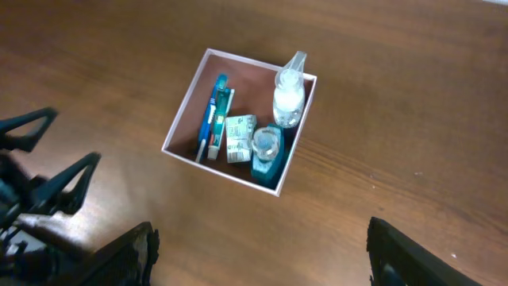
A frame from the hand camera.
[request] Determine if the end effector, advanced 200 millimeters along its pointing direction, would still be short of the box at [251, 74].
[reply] Yes.
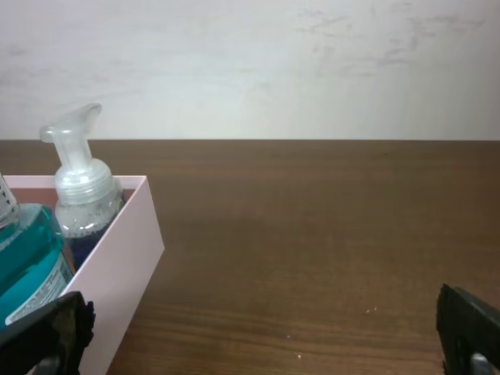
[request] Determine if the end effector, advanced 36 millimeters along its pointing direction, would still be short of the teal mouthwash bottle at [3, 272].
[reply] Yes.
